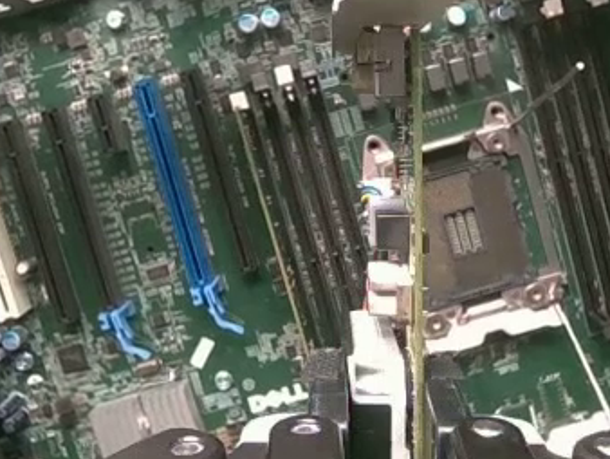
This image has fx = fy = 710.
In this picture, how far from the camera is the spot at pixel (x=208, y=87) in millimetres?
Somewhere near 306 mm.
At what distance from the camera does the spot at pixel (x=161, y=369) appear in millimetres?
Around 326 mm.
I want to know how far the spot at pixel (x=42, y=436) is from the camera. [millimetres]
It's about 332 mm away.
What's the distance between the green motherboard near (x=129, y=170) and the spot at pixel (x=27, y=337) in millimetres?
Around 86 mm.
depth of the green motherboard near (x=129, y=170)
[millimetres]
The green motherboard near (x=129, y=170) sits about 313 mm away.
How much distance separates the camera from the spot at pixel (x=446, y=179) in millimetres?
I'd estimate 308 mm.
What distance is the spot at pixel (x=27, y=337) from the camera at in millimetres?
The spot at pixel (x=27, y=337) sits about 325 mm away.
